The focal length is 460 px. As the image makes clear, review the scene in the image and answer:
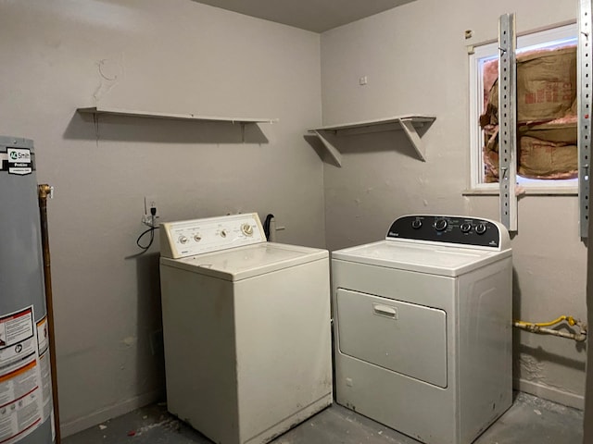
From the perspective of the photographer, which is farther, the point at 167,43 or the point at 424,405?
the point at 167,43

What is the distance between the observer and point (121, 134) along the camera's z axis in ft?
7.90

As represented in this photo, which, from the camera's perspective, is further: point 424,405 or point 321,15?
point 321,15

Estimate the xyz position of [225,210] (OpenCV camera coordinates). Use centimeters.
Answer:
(-44, -7, 286)

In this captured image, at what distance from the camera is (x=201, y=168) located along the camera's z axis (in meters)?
2.74

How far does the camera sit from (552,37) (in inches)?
89.0

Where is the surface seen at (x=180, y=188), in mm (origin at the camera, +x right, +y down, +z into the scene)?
(-668, -194, 2645)

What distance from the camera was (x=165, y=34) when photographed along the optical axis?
2.54 m

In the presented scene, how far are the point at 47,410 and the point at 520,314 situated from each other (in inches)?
90.0

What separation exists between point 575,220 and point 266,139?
6.07ft

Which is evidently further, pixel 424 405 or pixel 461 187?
pixel 461 187

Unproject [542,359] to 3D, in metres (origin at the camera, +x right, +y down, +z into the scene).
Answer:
(1.31, 0.73, 2.45)

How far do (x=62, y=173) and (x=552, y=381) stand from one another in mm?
2707

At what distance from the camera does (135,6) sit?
7.92ft

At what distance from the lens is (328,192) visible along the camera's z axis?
3432 millimetres

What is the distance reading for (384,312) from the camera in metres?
2.19

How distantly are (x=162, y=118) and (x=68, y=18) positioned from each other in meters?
0.64

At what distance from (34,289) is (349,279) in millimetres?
1402

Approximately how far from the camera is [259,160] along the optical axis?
3.04m

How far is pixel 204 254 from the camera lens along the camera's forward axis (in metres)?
2.38

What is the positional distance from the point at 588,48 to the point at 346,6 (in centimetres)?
135
